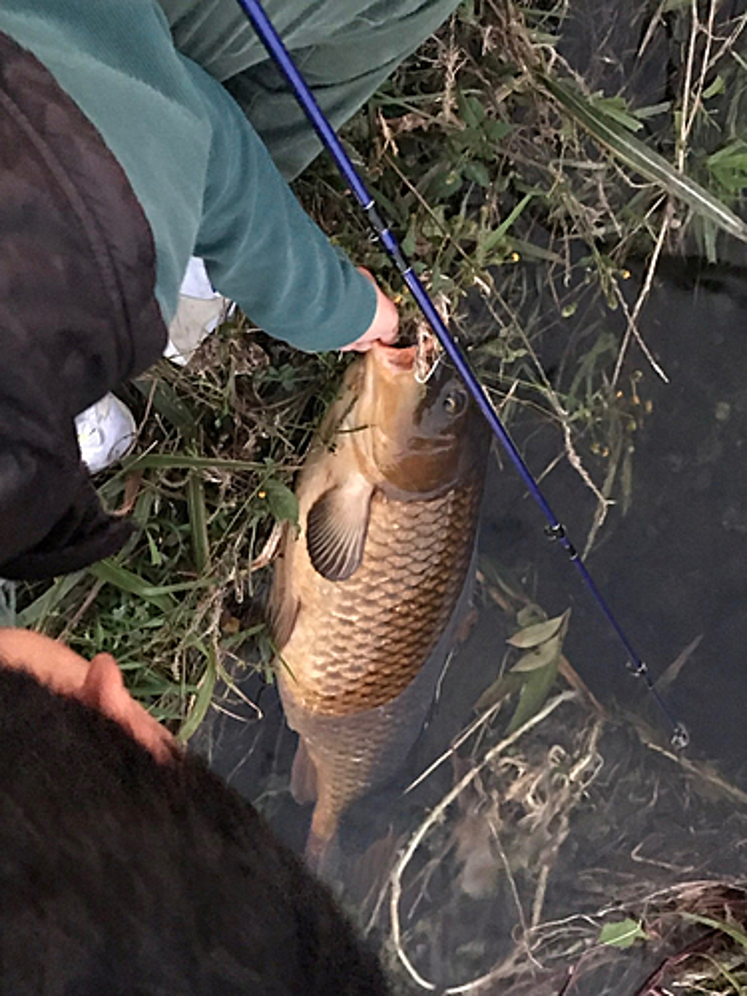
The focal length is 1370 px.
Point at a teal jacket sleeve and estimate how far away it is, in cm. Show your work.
Location: (271, 240)
Edges: (184, 60), (333, 347)
Span in the image = sqrt((333 - 184)**2 + (347 - 60)**2) = 323 px
Real span ~ 30.0 cm
Depth = focal length * real span / span in the image = 1370 * 30.0 / 323 = 127.2 cm
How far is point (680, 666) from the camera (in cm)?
186.7
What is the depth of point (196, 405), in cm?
171.2
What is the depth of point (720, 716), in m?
1.884
